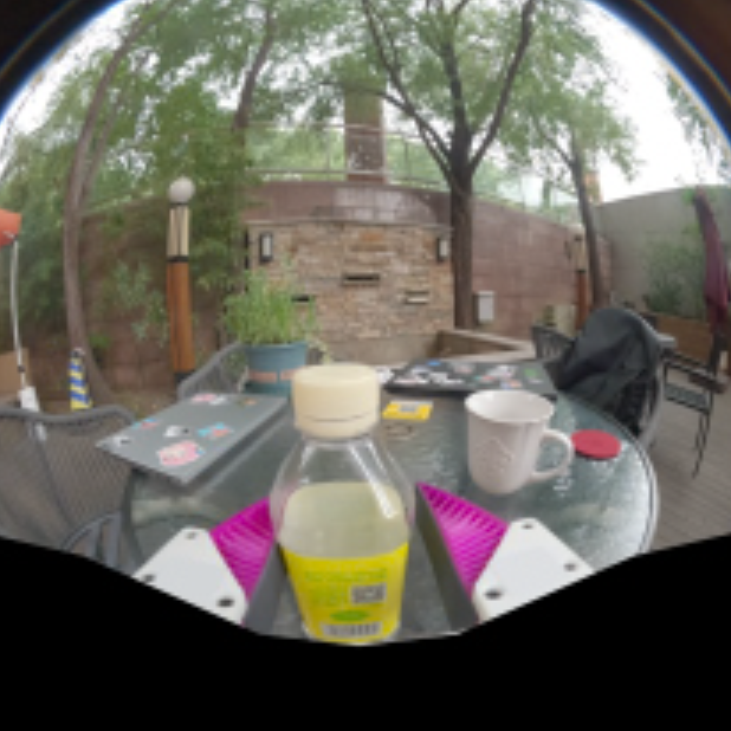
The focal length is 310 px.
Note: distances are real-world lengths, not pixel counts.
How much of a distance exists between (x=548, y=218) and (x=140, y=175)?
222.24 inches

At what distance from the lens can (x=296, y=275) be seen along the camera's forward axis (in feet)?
10.591

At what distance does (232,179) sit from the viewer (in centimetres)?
233.9

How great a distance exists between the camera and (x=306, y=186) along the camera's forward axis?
305.6 centimetres

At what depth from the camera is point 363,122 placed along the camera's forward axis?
3.006 metres

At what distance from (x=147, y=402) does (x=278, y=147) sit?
3141 mm

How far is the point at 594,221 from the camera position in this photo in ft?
13.159

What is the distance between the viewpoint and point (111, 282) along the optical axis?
2.120m

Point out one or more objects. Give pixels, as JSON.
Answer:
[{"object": "red lid", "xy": [597, 441]}, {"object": "bottle", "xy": [342, 509]}, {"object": "white mug", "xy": [512, 438]}, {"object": "book", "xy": [196, 434]}]

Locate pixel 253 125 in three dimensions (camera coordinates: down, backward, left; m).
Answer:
(-2.816, -2.620, 1.300)

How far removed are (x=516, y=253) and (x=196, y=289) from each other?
13.818 feet

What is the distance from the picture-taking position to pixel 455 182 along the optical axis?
3.395 meters

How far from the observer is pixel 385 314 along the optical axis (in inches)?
143.12

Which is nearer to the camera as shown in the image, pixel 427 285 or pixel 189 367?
pixel 189 367

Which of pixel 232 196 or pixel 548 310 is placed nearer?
pixel 232 196

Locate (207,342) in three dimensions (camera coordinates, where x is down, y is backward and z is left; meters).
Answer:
(-0.241, -2.946, 1.651)

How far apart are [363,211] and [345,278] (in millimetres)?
854

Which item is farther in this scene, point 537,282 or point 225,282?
point 537,282
